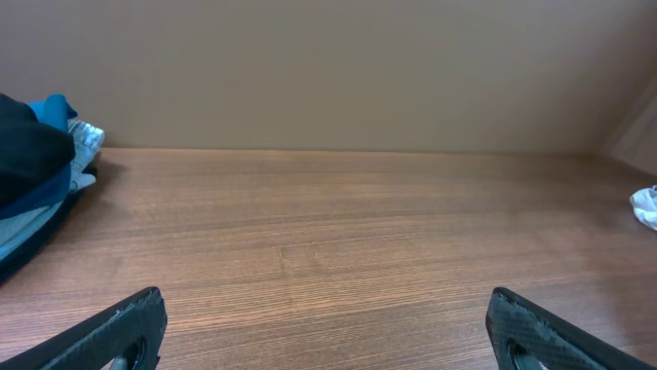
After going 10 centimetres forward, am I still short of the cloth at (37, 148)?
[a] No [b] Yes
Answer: [b]
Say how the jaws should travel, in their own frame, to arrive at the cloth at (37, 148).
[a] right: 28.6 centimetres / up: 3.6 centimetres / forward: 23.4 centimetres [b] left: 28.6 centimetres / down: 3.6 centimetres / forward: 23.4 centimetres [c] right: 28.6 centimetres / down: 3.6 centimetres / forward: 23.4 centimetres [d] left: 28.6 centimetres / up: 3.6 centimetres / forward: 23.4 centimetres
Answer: [b]
